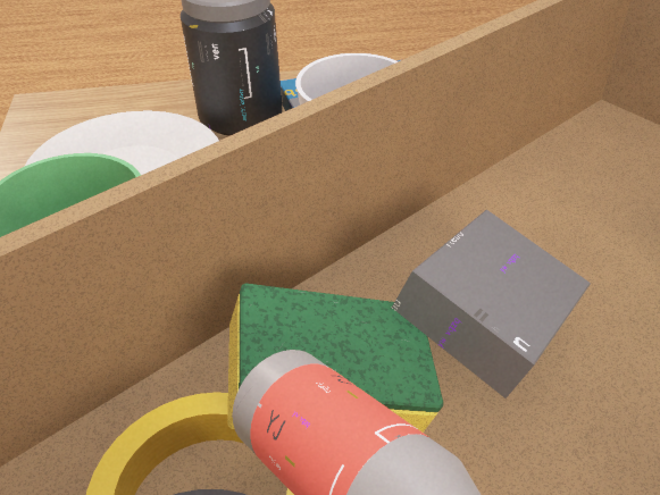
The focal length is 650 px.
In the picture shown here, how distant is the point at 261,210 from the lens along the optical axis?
0.355m

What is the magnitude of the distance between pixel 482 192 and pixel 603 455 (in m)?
0.214

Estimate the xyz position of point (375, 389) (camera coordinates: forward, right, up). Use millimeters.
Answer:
(300, 21, -66)

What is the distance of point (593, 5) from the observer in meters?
0.476

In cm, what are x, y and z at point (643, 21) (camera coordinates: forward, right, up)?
(51.1, 24.9, 18.0)

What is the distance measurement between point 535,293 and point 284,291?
130 mm

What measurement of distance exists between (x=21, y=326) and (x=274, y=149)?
14.4 cm

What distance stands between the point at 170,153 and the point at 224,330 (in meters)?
0.191

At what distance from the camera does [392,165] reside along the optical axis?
413mm

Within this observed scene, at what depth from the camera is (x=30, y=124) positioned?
562 millimetres

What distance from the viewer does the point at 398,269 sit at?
0.422m

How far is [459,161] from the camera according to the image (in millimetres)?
466

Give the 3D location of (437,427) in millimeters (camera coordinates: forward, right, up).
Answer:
(337, 56, -93)

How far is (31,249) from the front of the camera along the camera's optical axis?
0.274m

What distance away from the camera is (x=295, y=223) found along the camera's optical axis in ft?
1.246

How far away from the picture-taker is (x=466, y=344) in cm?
31.8
